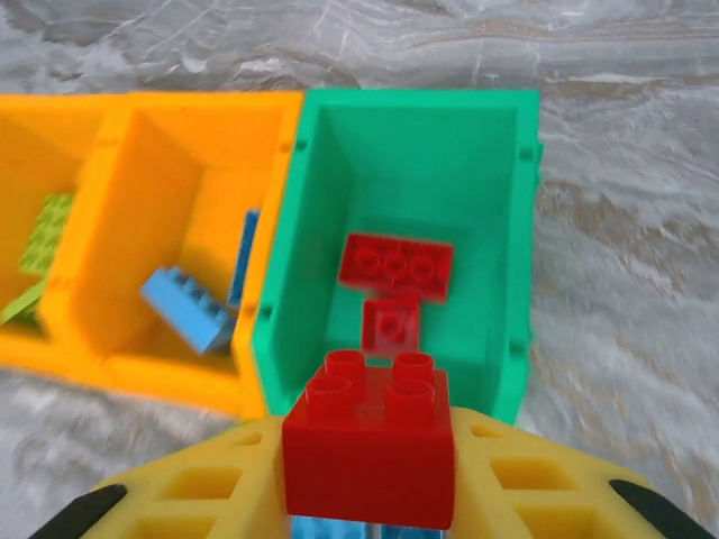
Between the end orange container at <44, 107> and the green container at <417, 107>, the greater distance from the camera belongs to the end orange container.
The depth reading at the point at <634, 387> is 23 centimetres.
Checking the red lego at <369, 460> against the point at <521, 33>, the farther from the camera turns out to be the point at <521, 33>.
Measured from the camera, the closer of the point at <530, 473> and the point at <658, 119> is the point at <530, 473>.
